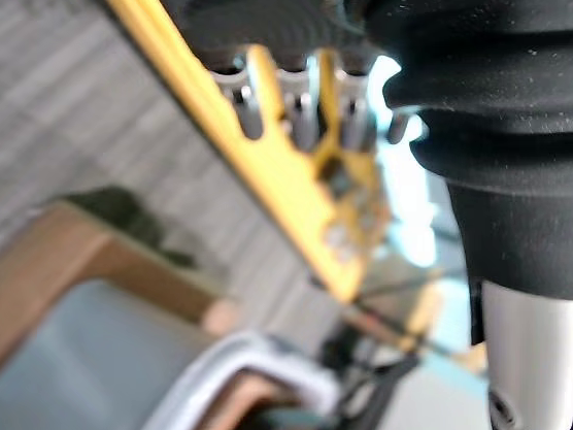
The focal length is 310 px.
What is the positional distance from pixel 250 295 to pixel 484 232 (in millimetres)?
1160

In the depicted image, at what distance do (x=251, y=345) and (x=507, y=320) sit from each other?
0.299 metres

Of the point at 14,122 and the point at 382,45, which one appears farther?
the point at 14,122

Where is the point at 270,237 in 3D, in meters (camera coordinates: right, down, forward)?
(-0.053, 0.082, 1.149)

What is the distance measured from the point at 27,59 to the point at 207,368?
54.3cm

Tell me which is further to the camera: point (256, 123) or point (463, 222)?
point (256, 123)

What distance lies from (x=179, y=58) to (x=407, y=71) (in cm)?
48.6

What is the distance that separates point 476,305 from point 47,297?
570mm

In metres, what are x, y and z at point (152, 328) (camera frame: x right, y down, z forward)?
(-0.160, 0.136, 0.394)

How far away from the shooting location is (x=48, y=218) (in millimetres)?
580

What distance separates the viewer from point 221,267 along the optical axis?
1.001 metres

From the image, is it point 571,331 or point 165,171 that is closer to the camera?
point 571,331

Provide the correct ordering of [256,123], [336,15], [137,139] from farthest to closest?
[137,139]
[256,123]
[336,15]

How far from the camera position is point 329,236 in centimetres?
97.7

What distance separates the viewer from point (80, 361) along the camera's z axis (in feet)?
1.321

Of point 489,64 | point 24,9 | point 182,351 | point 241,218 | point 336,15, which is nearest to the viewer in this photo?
point 489,64

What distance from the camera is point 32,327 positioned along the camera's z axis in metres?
0.472

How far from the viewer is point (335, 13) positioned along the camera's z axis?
67 mm

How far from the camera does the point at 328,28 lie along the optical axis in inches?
3.11

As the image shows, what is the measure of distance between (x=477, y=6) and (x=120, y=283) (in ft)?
1.893

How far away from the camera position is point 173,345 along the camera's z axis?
14.25 inches

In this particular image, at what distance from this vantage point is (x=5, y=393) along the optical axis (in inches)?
16.71

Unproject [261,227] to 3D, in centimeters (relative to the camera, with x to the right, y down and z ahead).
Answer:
(-8.2, 4.2, 108.9)
